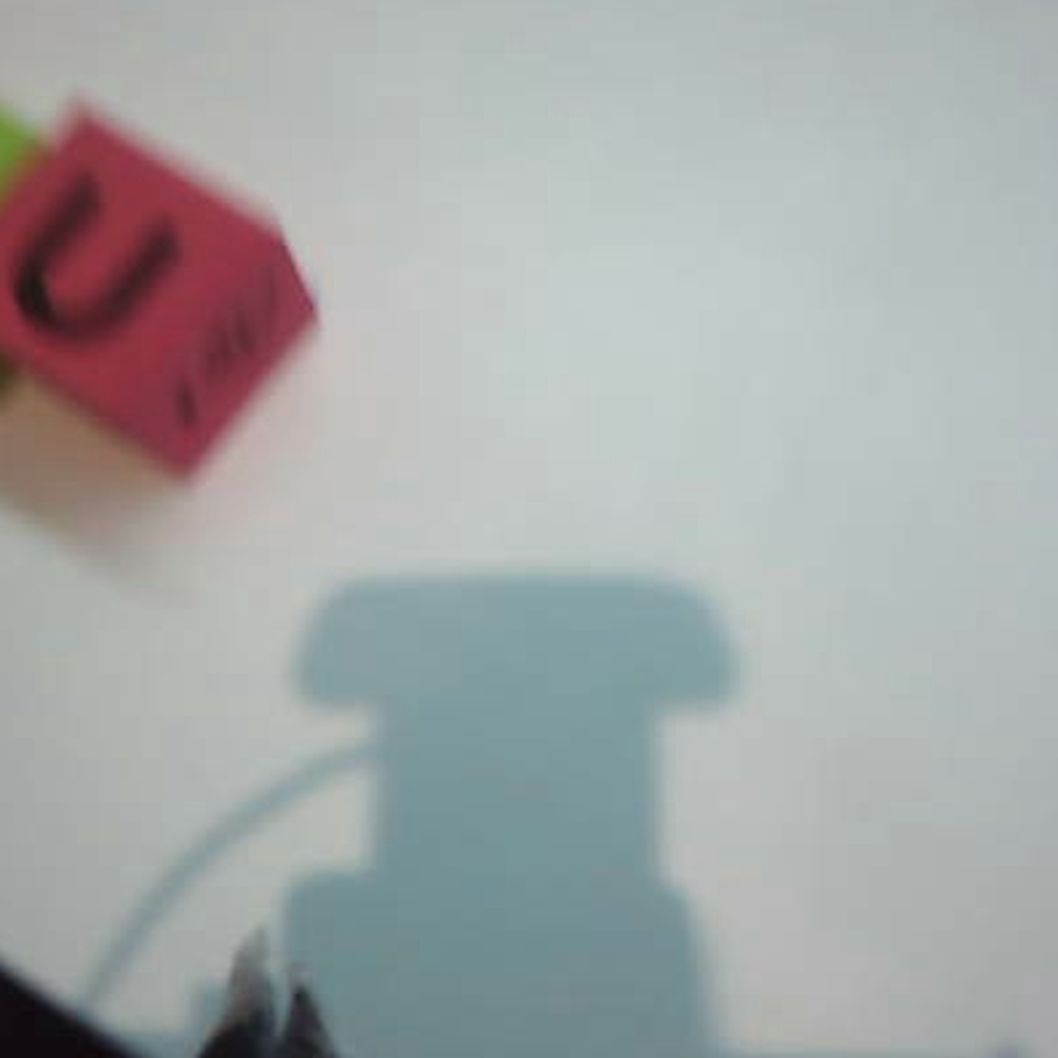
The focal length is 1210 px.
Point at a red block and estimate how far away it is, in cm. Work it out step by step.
Pixel: (113, 276)
Opposite edges: (3, 199), (265, 374)
Span in pixels = √((265 − 3)² + (374 − 199)²) = 315 px
True span ≈ 6.2 cm
Distance = focal length × true span ÷ span in pixels = 1210 × 6.2 ÷ 315 = 23.8 cm
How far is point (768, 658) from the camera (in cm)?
24.2
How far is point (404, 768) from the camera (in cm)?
24.6
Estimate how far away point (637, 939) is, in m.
0.231
